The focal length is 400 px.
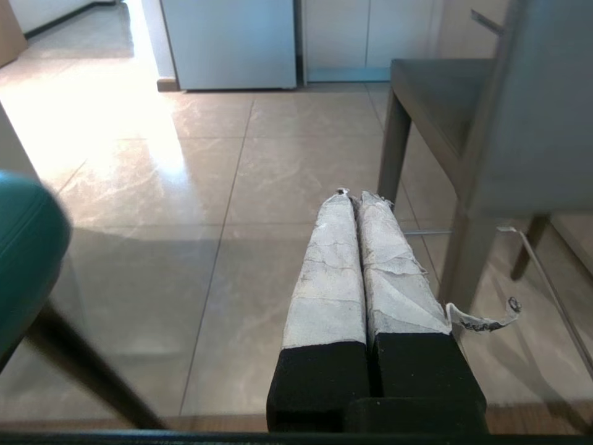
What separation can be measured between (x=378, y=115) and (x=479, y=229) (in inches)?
61.90

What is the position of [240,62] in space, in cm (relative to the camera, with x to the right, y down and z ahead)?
(-28.3, -81.8, 207.8)

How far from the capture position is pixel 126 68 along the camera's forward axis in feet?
8.280

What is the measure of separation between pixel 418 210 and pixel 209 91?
139.6 centimetres

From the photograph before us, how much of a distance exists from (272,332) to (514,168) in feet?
2.324

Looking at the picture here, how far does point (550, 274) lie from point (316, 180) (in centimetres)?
80.2

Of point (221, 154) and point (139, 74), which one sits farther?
point (139, 74)

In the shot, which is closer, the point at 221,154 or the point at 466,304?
the point at 466,304

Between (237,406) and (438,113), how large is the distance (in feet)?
2.187

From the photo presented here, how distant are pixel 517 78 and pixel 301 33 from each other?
196.1cm

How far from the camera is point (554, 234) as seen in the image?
3.838 feet

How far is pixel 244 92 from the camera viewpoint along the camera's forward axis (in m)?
2.161

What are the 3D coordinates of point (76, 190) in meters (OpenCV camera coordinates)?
(-0.774, -0.112, 1.457)

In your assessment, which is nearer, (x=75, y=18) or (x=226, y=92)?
(x=226, y=92)

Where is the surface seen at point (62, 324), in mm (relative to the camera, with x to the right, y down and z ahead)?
(-239, 104, 419)

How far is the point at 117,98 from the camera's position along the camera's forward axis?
214.5 cm

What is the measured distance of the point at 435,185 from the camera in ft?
4.662

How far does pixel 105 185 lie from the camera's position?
1.474 metres

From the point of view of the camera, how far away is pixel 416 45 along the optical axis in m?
2.113

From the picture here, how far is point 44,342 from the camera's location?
1.317ft

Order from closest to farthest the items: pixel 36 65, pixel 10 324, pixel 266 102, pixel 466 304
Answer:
pixel 10 324
pixel 466 304
pixel 266 102
pixel 36 65

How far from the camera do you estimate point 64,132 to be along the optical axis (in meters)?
1.835

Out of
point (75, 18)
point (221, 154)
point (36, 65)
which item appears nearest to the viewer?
point (221, 154)
